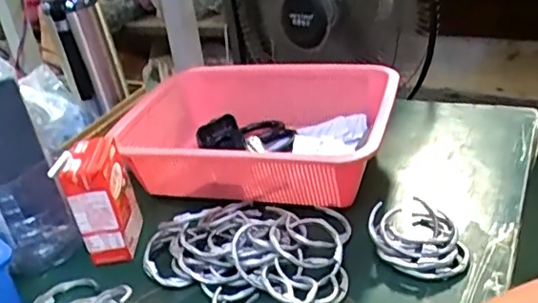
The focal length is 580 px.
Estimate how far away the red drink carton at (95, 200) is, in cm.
56.6
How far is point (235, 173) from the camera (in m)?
0.62
